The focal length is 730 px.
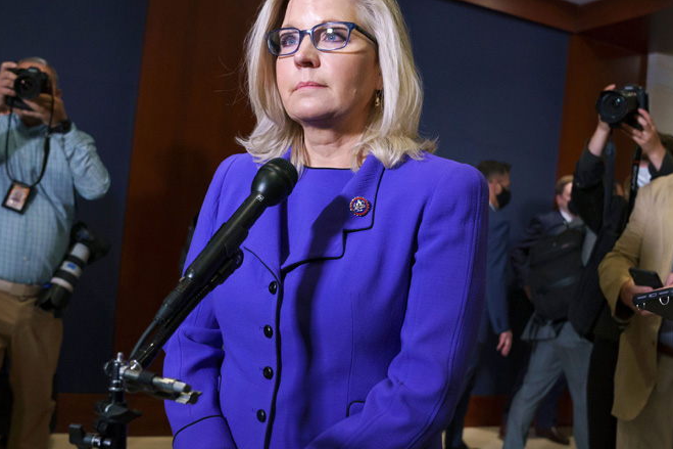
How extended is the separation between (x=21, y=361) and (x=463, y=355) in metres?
2.45

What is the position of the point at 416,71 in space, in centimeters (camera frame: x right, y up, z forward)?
(14, 26, 126)

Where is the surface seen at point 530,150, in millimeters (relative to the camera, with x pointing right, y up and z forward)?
(1577, 595, 5937)

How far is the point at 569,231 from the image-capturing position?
13.8 ft

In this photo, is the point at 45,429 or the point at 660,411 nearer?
the point at 660,411

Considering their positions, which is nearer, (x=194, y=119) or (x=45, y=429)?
(x=45, y=429)

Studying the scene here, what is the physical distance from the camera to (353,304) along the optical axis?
3.51 feet

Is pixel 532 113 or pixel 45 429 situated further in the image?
pixel 532 113

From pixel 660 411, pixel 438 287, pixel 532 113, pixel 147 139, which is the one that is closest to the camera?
pixel 438 287

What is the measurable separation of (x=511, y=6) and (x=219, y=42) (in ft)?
8.06

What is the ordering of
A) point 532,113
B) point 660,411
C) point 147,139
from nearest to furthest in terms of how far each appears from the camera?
point 660,411, point 147,139, point 532,113

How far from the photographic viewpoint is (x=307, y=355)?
1088 mm

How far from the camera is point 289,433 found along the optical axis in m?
1.08

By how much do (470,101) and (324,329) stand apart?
4860mm

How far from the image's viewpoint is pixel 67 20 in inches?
172

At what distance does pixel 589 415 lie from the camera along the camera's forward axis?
284cm

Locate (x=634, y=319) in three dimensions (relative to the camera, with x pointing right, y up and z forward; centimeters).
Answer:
(98, -31, 237)

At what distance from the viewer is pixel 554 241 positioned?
4255mm

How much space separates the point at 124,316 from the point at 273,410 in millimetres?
3526

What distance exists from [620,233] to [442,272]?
5.86 ft

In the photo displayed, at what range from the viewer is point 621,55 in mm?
6252

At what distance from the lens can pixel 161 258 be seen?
4.51m

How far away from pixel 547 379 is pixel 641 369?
1.96 meters
